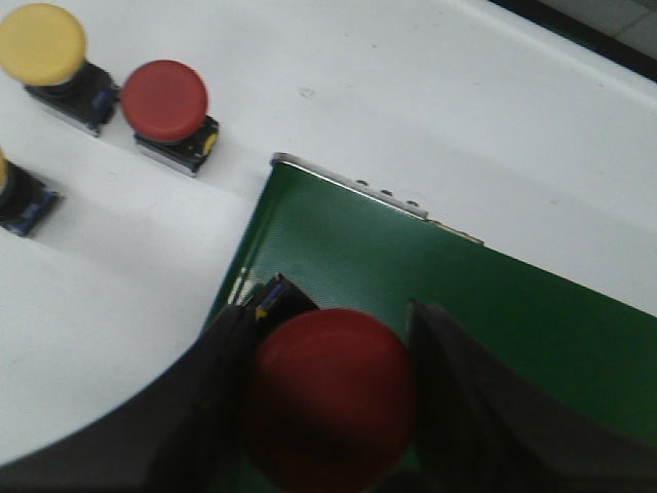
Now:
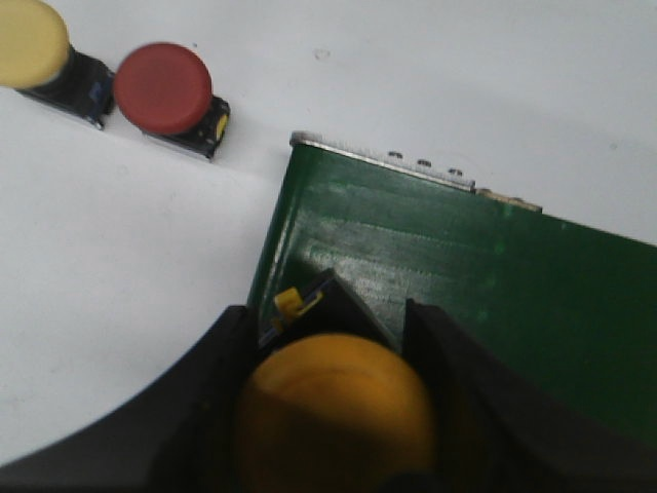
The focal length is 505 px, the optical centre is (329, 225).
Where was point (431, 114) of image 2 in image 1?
[398, 158]
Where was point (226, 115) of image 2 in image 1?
[215, 134]
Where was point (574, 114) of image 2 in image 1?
[521, 173]
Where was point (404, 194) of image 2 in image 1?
[367, 218]
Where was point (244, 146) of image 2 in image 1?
[227, 166]
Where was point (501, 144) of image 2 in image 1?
[457, 191]
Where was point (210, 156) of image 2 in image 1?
[195, 170]
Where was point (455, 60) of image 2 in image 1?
[422, 114]
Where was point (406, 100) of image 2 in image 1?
[376, 143]
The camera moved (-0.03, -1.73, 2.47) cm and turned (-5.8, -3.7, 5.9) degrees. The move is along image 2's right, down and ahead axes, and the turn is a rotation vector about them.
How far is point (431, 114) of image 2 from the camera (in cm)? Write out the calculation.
Same point in image 1: (398, 158)
Lens distortion: small
Without the rotation = (398, 158) rotated by (5.8, 3.7, -5.9) degrees = (423, 95)
Parallax in y = 95 - 114 = -19 px
Pixels from centre = 95 - 225 = -130 px
Depth = (focal length * move down - pixels from centre * move ahead) / parallax = (505 * (-1.73) - (-130) * 2.47) / (-19) = (-873.65 - (-321.1)) / (-19) = -552.55 / (-19) = 29.1 cm
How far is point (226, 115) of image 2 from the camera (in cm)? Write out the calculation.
Same point in image 1: (215, 134)
Lens distortion: small
Without the rotation = (215, 134) rotated by (5.8, 3.7, -5.9) degrees = (235, 92)
Parallax in y = 92 - 115 = -23 px
Pixels from centre = 92 - 225 = -133 px
Depth = (focal length * move down - pixels from centre * move ahead) / parallax = (505 * (-1.73) - (-133) * 2.47) / (-23) = (-873.65 - (-328.51)) / (-23) = -545.14 / (-23) = 23.7 cm
